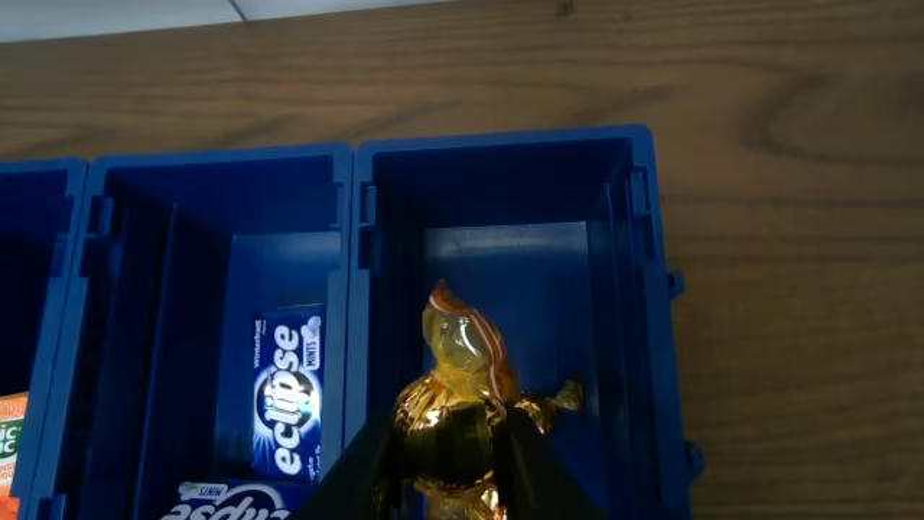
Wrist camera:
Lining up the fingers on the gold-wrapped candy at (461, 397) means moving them 0.0 centimetres to the right and 0.2 centimetres up.
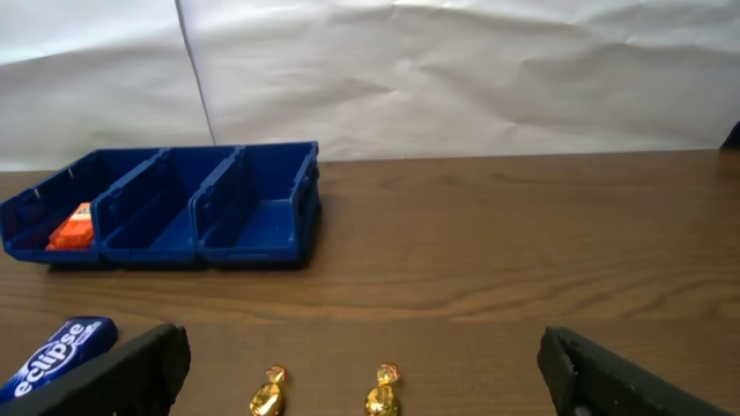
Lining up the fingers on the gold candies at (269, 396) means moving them 7.0 centimetres to the left and 16.2 centimetres down.
